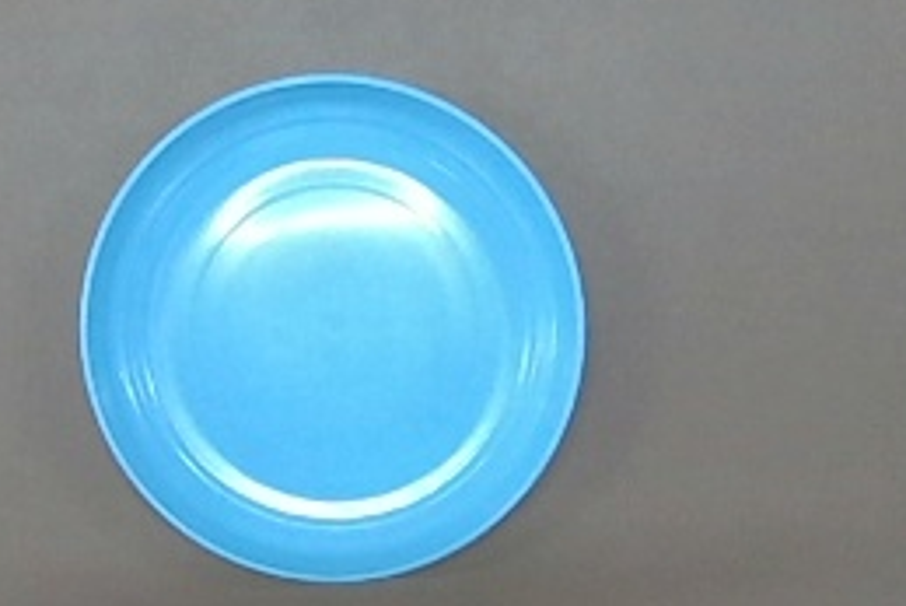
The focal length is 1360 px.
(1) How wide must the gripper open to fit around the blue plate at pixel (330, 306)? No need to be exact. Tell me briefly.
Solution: Maybe 196 mm.
